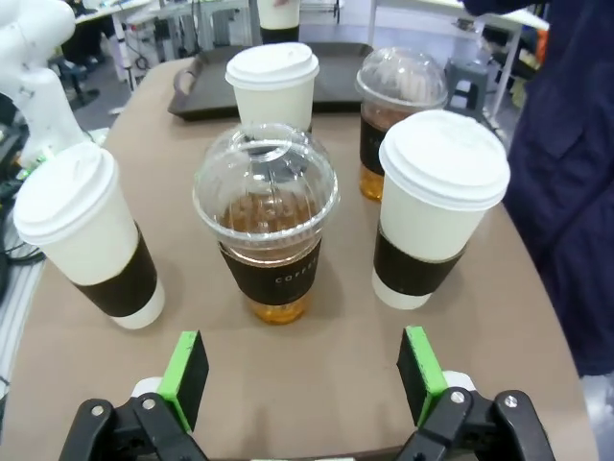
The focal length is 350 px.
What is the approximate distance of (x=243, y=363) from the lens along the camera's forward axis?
285mm

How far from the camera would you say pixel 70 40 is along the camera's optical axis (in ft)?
6.734

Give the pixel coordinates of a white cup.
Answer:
(440, 202)

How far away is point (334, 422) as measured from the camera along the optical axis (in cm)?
25.2

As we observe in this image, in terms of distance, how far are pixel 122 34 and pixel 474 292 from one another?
8.171ft

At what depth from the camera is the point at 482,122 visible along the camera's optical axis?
216.1cm

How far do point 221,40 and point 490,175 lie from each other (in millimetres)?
2738

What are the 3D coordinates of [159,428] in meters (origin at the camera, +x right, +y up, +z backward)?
(-0.039, -0.049, -0.076)

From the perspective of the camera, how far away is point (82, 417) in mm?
74

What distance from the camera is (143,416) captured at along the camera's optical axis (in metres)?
0.080

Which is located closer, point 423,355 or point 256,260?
point 423,355

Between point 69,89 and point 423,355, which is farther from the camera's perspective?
point 69,89

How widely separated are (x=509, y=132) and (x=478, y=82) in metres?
0.474

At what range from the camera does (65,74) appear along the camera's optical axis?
2590 millimetres

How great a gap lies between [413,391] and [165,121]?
0.570 meters

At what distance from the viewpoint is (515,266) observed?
348 millimetres

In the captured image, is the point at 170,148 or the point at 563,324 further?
the point at 170,148

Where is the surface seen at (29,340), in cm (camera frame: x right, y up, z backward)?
(-30.8, -11.2, -28.4)

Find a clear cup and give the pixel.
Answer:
(266, 216)
